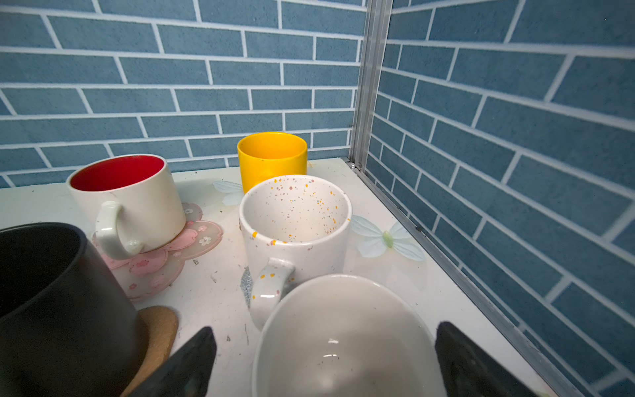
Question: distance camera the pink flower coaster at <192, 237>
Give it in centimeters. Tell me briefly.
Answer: Approximately 28.3cm.

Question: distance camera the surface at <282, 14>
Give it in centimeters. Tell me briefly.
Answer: Approximately 38.4cm.

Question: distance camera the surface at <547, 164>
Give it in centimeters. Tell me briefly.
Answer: Approximately 21.9cm.

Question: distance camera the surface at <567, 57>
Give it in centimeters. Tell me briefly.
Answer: Approximately 19.7cm.

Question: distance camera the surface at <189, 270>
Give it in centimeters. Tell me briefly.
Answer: Approximately 24.8cm.

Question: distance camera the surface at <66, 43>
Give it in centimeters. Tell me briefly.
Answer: Approximately 31.8cm.

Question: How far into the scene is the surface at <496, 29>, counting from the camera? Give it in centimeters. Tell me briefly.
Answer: Maybe 24.6cm.

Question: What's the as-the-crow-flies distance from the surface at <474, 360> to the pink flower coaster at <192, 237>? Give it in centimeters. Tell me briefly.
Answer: Best guess: 30.0cm.

